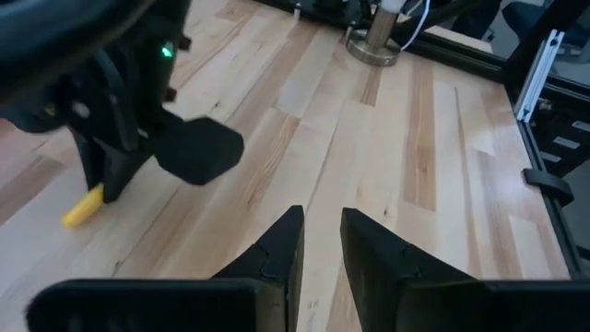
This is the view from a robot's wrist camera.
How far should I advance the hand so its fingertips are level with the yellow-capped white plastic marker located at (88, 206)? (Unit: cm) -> 11.6
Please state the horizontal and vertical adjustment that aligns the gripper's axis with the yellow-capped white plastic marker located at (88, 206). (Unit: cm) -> left: 17.8; down: 5.4
